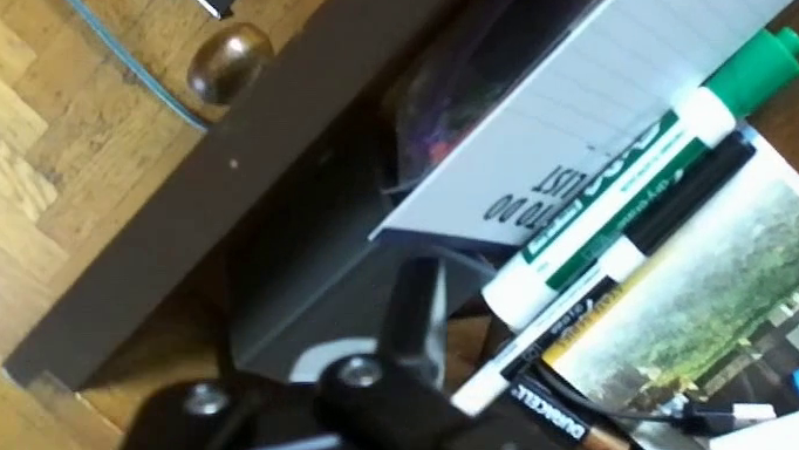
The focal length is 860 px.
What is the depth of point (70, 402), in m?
0.237
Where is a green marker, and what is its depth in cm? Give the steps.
Location: (762, 68)
Edge pixels: (493, 311), (796, 34)
Size in the image = √((796 − 493)² + (311 − 34)²) = 411 px
Real size ≈ 12.0 cm
Depth = focal length × real size / size in the image = 860 × 12.0 / 411 = 25.1 cm
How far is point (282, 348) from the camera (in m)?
0.264
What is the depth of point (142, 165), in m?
0.893
